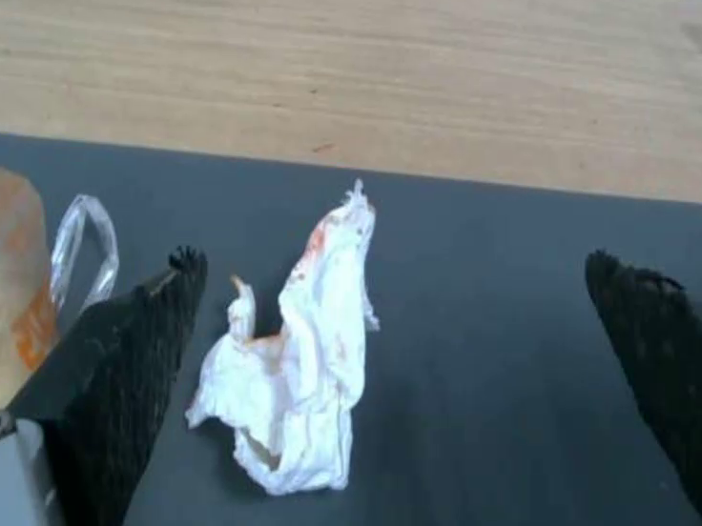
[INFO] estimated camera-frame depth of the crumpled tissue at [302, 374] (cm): 14
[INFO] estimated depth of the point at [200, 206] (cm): 20
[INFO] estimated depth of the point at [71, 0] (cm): 28
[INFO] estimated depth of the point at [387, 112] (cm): 27
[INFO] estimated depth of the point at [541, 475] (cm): 17
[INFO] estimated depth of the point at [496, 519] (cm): 16
